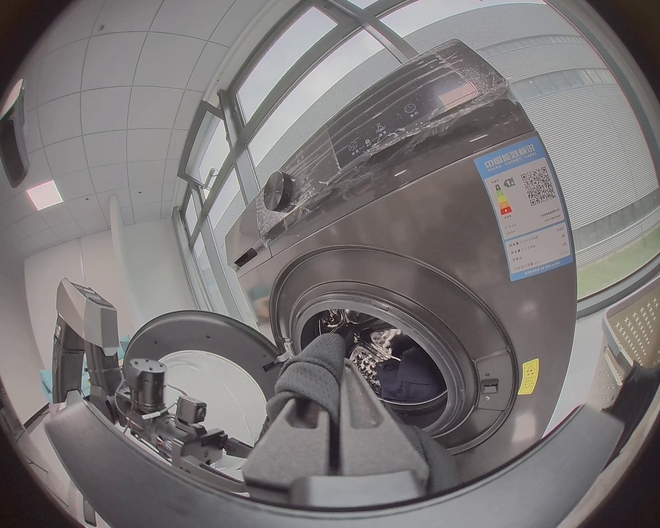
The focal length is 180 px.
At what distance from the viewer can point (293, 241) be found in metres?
0.263

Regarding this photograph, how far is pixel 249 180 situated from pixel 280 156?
0.353 metres

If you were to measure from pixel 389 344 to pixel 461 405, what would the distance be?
424mm

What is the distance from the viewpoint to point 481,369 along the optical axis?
150 millimetres

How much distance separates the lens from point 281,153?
1.266 m

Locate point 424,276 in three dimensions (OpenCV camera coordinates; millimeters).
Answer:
(96, 12, 170)

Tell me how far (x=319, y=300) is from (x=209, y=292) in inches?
140.83

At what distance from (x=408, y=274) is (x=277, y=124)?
1624mm

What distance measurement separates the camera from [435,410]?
0.784 ft

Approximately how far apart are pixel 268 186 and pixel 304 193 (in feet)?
0.248

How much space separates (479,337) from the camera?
14.7 cm

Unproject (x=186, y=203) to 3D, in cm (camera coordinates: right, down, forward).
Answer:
(-282.6, -119.4, 287.9)

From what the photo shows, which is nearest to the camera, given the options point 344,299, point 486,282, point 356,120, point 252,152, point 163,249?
point 486,282

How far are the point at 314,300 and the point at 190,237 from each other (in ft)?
12.751

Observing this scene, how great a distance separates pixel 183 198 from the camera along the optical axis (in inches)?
113.72

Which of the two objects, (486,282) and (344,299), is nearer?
(486,282)

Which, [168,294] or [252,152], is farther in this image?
[168,294]

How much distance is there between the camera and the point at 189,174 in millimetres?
2192

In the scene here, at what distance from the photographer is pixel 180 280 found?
2896 mm

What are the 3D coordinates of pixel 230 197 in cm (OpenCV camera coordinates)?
(-114.3, -76.6, 183.8)

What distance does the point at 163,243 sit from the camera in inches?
111.33

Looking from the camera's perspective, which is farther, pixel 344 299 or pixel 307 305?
pixel 307 305

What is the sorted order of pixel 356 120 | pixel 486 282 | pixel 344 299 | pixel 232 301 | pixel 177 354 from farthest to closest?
1. pixel 232 301
2. pixel 177 354
3. pixel 344 299
4. pixel 356 120
5. pixel 486 282
